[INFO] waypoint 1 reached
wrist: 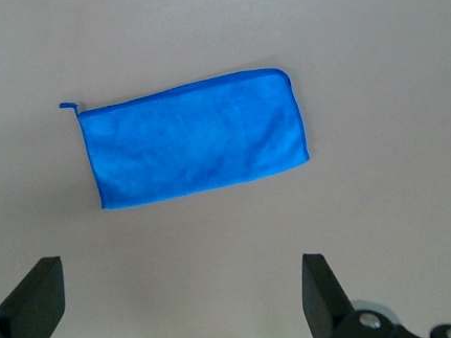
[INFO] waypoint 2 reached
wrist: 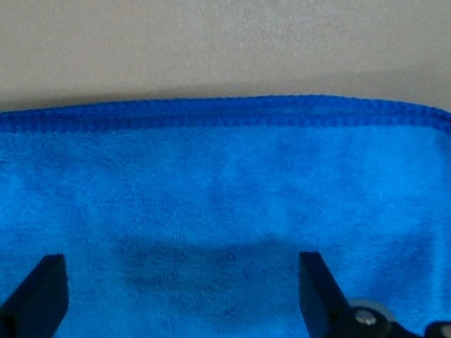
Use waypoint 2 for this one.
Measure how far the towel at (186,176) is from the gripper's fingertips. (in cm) 3.8 centimeters
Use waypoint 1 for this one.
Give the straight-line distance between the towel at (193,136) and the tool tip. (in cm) 38.9 centimeters
